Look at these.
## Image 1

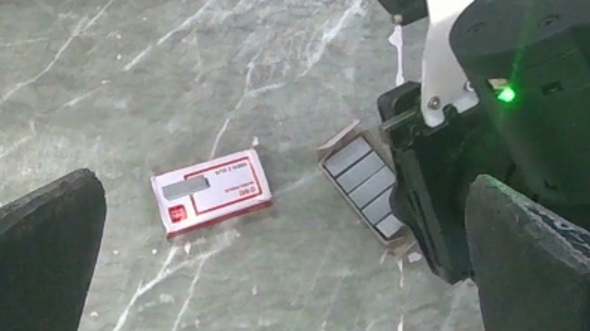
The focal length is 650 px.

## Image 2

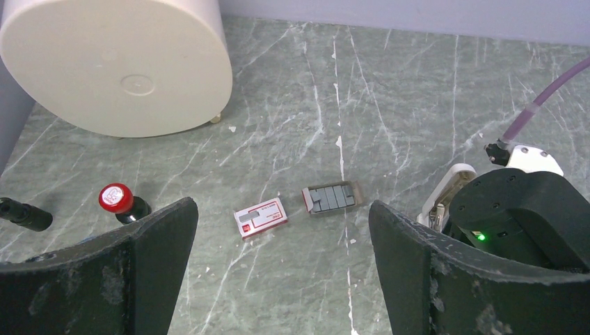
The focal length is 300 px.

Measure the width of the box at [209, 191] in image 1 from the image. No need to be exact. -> 4 cm
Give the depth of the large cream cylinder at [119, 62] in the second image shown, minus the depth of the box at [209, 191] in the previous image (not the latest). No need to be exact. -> -7 cm
